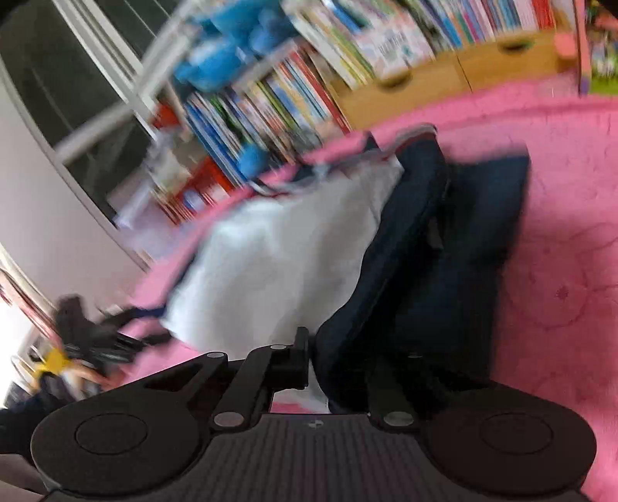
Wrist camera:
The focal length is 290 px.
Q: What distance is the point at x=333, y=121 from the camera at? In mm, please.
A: 536 mm
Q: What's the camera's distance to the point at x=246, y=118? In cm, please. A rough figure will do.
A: 61 cm
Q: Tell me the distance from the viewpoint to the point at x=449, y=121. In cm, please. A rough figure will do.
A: 34 cm
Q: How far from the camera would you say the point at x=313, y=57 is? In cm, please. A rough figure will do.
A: 47 cm
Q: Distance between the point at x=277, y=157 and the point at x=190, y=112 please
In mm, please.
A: 261 mm
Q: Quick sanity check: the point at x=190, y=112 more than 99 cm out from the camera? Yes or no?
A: no
